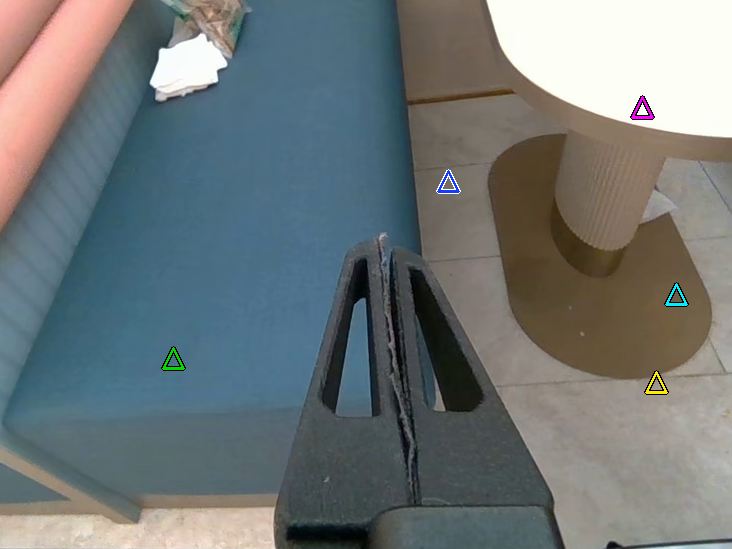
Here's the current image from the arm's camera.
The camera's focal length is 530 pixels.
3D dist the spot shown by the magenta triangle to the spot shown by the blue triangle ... 121.4 cm
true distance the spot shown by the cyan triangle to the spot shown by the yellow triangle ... 24.2 cm
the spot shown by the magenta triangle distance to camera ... 37.7 cm
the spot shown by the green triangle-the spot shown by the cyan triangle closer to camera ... the spot shown by the green triangle
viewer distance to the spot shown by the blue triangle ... 158.0 cm
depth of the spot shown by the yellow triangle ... 114.0 cm
